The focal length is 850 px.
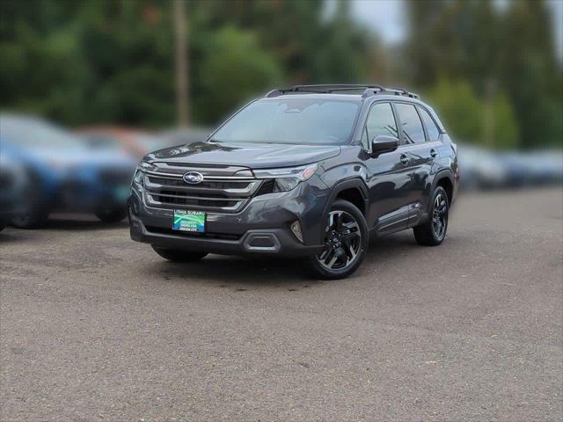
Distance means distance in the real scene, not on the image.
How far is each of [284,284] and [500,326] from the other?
2.08 meters

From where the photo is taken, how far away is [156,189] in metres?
8.00

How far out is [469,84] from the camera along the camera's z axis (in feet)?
231

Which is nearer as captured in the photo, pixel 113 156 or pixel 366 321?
pixel 366 321

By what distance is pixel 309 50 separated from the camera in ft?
178

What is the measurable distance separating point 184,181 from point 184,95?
25.3 meters

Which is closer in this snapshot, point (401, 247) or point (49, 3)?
point (401, 247)

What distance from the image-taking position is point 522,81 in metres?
75.9

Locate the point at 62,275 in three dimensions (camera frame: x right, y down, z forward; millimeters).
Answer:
(-2085, 614, 8039)

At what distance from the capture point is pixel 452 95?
60.7m

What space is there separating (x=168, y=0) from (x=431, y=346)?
123 feet

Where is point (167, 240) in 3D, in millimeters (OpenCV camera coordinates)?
(-1058, 274, 7859)

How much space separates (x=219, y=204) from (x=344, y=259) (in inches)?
56.1

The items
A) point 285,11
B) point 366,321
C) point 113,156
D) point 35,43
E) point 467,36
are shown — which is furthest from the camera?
point 467,36

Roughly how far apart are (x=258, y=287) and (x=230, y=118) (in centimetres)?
259

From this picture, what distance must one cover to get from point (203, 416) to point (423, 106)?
21.9 ft

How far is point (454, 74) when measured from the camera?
75.6m

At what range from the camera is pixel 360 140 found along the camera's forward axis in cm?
871

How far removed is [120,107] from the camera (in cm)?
3509

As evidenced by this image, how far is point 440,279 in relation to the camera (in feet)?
28.3

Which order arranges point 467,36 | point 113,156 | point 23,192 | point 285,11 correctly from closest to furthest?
point 23,192 → point 113,156 → point 285,11 → point 467,36

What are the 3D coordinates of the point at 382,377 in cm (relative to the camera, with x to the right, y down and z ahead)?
(68, 112, 568)
